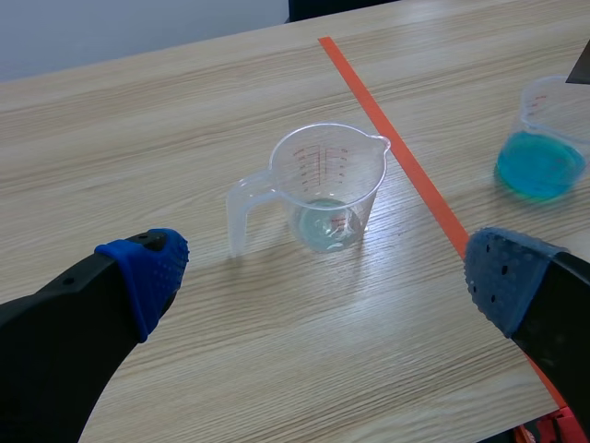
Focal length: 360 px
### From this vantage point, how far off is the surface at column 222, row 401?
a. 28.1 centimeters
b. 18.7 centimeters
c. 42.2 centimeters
a

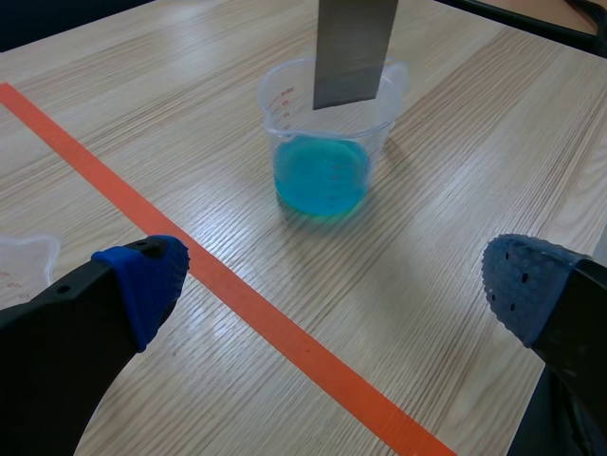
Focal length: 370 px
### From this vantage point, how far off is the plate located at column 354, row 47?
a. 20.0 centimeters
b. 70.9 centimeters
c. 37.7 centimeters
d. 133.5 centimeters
a

